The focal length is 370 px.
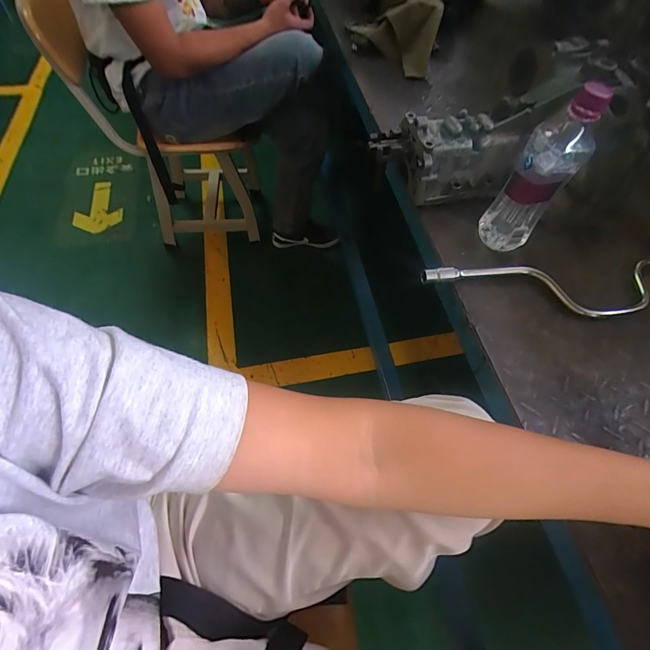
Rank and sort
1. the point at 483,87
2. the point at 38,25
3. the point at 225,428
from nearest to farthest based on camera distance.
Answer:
1. the point at 225,428
2. the point at 483,87
3. the point at 38,25

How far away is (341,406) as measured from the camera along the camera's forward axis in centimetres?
25.8

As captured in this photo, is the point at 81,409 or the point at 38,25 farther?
the point at 38,25

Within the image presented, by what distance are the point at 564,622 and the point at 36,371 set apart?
808mm

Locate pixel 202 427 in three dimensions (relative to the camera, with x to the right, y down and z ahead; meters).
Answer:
(-0.068, 0.057, 0.204)

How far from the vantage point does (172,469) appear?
0.200 m

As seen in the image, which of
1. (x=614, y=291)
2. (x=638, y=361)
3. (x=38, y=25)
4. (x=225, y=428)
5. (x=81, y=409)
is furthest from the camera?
(x=38, y=25)

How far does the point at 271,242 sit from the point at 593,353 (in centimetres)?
115.9

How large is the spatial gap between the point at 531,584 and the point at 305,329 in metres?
0.982

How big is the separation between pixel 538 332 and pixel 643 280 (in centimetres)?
18.5

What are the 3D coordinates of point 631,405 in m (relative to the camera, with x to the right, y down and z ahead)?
(0.338, 0.089, 0.406)

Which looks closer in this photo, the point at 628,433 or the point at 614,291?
the point at 628,433

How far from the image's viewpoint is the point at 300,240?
1.400 metres

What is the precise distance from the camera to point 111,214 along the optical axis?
146.5 centimetres

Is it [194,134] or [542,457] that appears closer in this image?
[542,457]

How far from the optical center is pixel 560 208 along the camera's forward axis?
1.763 feet

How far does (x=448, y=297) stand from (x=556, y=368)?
0.153 m

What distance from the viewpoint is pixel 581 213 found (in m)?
0.540

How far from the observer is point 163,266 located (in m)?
1.414

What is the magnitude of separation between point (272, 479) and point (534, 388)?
1.054 feet

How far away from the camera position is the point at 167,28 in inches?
27.29

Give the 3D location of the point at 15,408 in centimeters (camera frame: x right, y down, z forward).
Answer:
(-14.3, 3.8, 17.0)

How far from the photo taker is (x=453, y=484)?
0.818 ft
